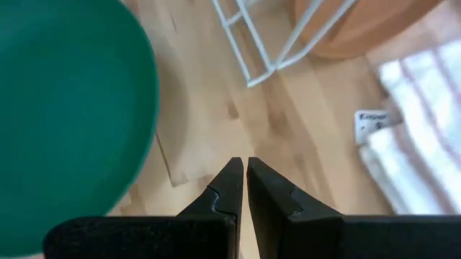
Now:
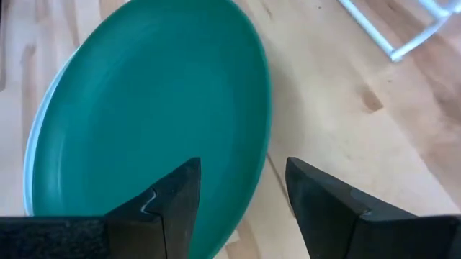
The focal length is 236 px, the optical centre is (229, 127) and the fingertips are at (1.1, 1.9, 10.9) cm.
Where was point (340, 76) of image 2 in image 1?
[217, 90]
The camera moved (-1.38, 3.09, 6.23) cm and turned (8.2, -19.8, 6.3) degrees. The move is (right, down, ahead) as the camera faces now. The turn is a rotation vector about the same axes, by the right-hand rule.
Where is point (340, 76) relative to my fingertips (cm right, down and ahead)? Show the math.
Same point in image 1: (217, 90)
Lens distortion: small
Corrected for the turn = (217, 90) rotated by (-8.2, 19.8, -6.3) degrees = (298, 120)
Disparity in y = 120 - 76 = 44 px
Pixels from centre = 120 - 127 = -7 px
Depth = (focal length · move down - pixels from centre · move ahead) / disparity = (236 · 3.09 - (-7) · 6.23) / 44 = (729.24 - (-43.61)) / 44 = 772.85 / 44 = 17.6 cm
Right of the camera = (x - centre x) · depth / focal length = (340 - 229) · 17.6 / 236 = 8.3 cm
Down from the camera = (y - centre y) · depth / focal length = (76 - 127) · 17.6 / 236 = -3.8 cm
Offset = (right, down, depth) - fingertips = (8.3, -3.8, 17.6) - (1.1, 1.9, 10.9) = (7.2, -5.7, 6.7) cm
Between the fingers? no
